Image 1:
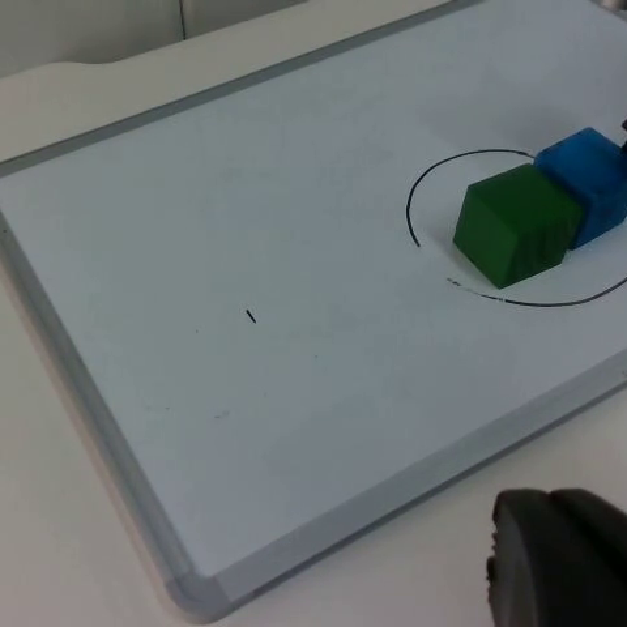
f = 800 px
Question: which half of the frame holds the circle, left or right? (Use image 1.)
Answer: Right

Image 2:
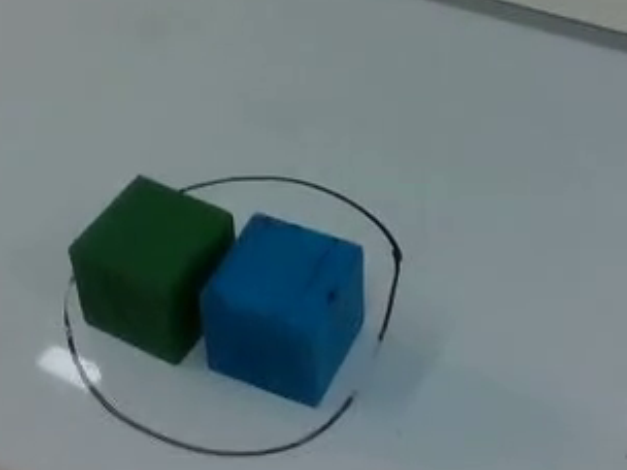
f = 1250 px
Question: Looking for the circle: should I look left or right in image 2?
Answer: Left

